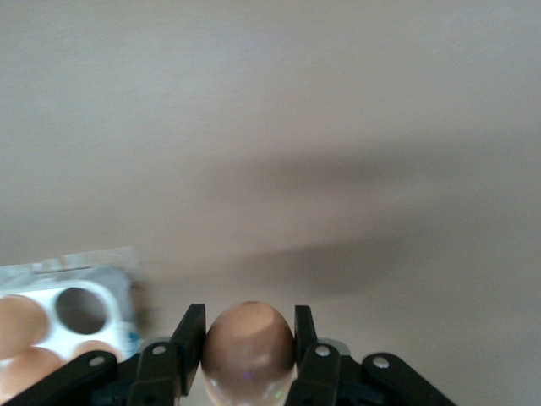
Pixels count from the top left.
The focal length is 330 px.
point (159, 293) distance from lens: 0.272 meters
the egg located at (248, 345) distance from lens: 0.142 meters
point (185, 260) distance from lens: 0.265 meters
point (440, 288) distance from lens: 0.275 meters
